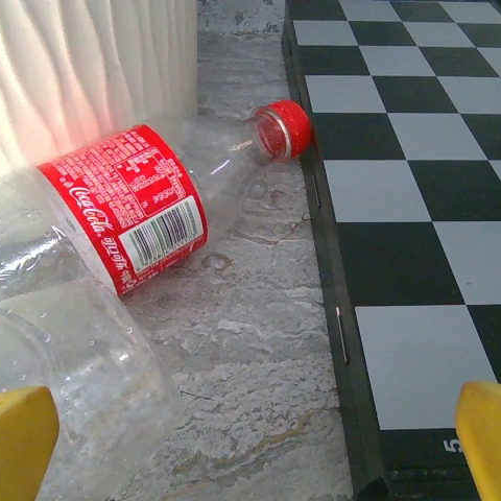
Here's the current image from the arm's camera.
Move the jaws to point at the red-capped bottle at 121,209: how far each way, in meters? Return JSON. Count left and down as positive. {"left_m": 0.049, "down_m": -0.022}
Aligning with the black-and-white chequered board at 438,157. Lateral correction? Vertical correction, in meters? Return JSON. Count left and down as positive. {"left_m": -0.089, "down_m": -0.030}
How far to go forward till I'm level with the black-and-white chequered board at 438,157, in meters? Return JSON. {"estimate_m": 0.125}
What is the remaining forward travel for the fingers to reach the red-capped bottle at 121,209, in meters? Return JSON. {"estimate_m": 0.073}
